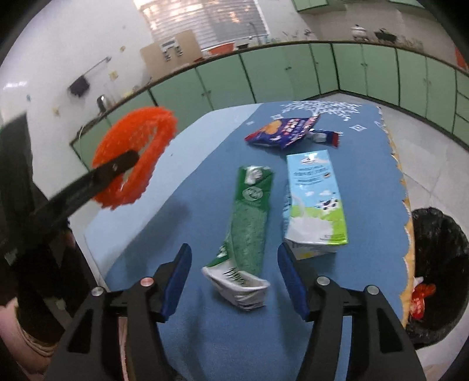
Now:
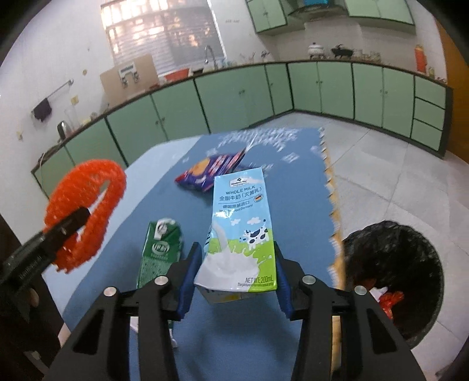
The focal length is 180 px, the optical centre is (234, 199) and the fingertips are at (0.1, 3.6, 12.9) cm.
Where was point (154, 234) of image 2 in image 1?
[245, 178]
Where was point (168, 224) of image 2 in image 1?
[262, 169]
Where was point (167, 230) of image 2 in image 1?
[261, 176]
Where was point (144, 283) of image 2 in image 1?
[236, 229]
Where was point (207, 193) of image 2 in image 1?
[284, 151]
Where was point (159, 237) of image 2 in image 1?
[251, 182]
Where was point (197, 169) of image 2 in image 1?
[269, 129]
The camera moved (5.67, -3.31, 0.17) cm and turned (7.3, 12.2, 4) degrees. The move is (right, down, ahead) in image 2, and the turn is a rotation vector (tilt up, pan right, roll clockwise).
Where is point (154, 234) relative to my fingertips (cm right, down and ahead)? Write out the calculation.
Same point in image 1: (245, 178)
Lens distortion: too large to triangulate
Depth by eye ≈ 17.2 cm
Right of the camera ≈ -8.4 cm
Down from the camera ≈ 3.6 cm
Offset = (right, down, depth) - fingertips = (-8.4, 3.6, 17.2) - (0.1, 3.6, 12.9) = (-8.5, 0.0, 4.3) cm
If I closed now, would that point be between the fingertips? no
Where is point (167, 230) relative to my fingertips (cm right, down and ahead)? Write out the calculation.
Same point in image 1: (261, 176)
Lens distortion: small
With the camera's turn undone = (261, 176) rotated by (-7.3, -12.2, -4) degrees = (222, 199)
Shift in x = 222 - 167 = 55 px
Pixels from centre = 222 - 234 = -12 px
Depth = (focal length · move right - pixels from centre · move ahead) / shift = (180 · 5.67 - (-12) · 0.17) / 55 = (1020.6 - (-2.04)) / 55 = 1022.64 / 55 = 18.6 cm
Right of the camera ≈ -7.4 cm
Down from the camera ≈ 3.4 cm
Offset = (right, down, depth) - fingertips = (-7.4, 3.4, 18.6) - (0.1, 3.6, 12.9) = (-7.5, -0.2, 5.7) cm
If I closed now, would that point be between the fingertips? no
